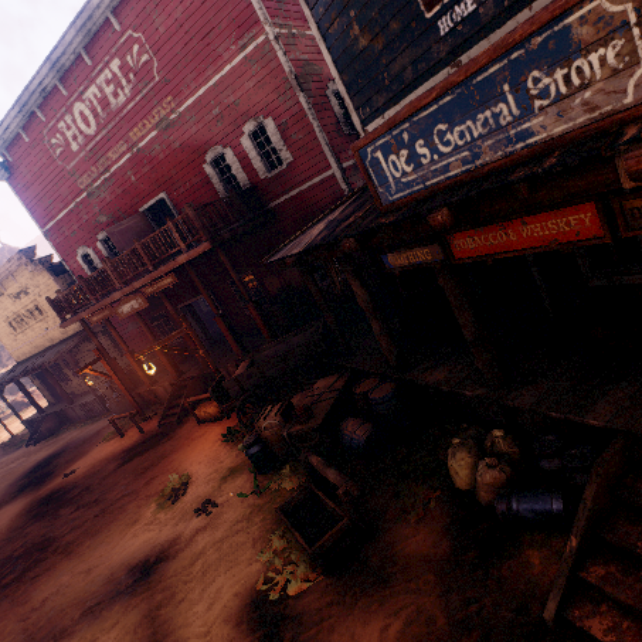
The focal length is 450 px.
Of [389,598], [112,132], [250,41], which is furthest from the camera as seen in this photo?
[112,132]

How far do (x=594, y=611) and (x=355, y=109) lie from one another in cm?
809

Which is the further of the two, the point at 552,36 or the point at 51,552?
the point at 51,552

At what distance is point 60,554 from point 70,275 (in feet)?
57.0

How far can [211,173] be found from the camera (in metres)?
16.4

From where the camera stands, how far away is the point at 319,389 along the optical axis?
10003 mm

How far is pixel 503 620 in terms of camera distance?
4203mm

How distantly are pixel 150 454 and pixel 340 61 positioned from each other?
12.3 metres

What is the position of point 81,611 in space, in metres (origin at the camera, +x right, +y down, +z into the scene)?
(-4.18, 5.17, 8.45)

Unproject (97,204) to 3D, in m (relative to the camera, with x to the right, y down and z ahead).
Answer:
(-9.19, -4.81, 20.31)

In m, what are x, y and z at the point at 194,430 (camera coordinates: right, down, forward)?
(-3.87, 3.46, 14.73)

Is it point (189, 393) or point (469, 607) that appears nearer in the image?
point (469, 607)

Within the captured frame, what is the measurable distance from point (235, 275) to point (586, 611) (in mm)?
12311

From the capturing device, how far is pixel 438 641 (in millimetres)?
4376

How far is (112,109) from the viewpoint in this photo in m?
17.4

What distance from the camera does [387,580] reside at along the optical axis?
17.7ft

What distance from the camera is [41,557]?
1161 cm

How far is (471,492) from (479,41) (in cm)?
585

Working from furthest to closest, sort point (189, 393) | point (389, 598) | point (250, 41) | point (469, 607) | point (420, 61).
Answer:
point (189, 393)
point (250, 41)
point (420, 61)
point (389, 598)
point (469, 607)

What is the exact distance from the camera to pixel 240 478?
1002cm

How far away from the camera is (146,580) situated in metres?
8.25

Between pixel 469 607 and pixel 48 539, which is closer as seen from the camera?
pixel 469 607

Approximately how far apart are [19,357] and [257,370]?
2634cm
